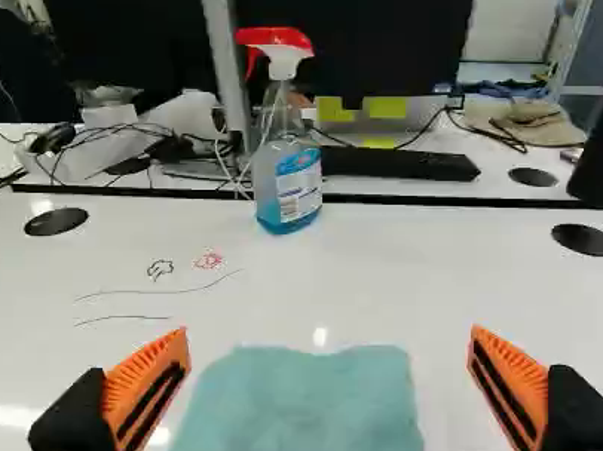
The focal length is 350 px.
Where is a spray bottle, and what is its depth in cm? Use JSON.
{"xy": [285, 165], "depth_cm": 48.8}
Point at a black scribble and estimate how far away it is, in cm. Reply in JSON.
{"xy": [229, 275], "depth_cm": 46.6}
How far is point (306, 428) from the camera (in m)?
0.276
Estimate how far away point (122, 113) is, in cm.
79.1
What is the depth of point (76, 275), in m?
0.464
